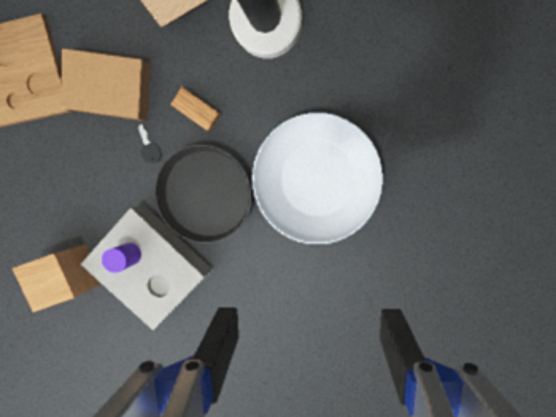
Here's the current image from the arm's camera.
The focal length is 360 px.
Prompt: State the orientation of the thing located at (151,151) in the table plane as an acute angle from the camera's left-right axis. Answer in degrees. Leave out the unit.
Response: 73

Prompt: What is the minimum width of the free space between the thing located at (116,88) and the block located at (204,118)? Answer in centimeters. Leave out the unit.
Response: 3.7

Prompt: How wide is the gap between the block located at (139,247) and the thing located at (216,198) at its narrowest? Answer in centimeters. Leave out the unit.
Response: 1.1

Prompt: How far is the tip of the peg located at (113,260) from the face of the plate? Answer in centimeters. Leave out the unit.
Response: 3.9

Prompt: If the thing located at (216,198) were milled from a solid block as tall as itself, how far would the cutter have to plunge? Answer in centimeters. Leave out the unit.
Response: 1.7

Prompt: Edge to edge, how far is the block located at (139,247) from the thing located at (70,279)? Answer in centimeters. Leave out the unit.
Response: 0.8

